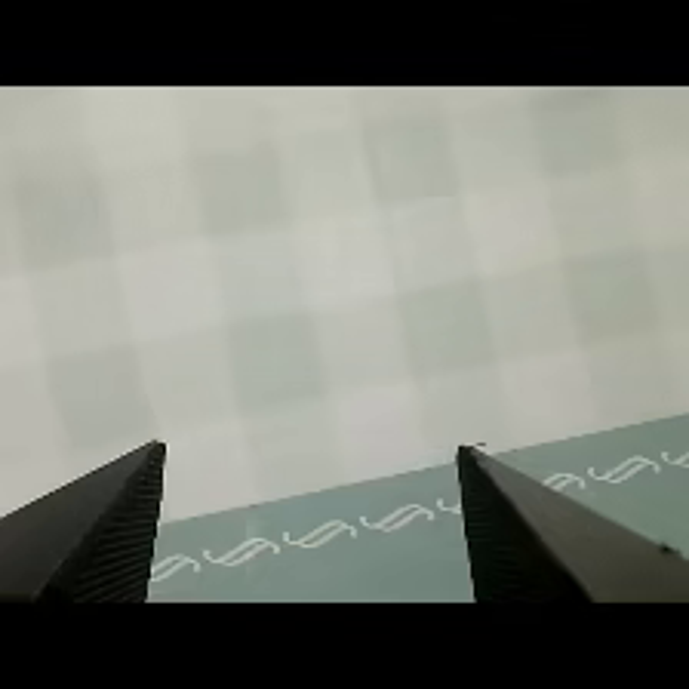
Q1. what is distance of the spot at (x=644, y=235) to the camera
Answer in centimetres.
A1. Roughly 33.4 centimetres from the viewpoint.

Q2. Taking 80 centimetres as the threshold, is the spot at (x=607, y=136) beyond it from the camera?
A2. nope

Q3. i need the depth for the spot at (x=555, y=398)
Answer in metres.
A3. 0.329 metres or so.

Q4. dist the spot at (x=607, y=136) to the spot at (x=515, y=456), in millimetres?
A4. Just about 151 millimetres.

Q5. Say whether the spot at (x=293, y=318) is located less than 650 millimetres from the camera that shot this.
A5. yep

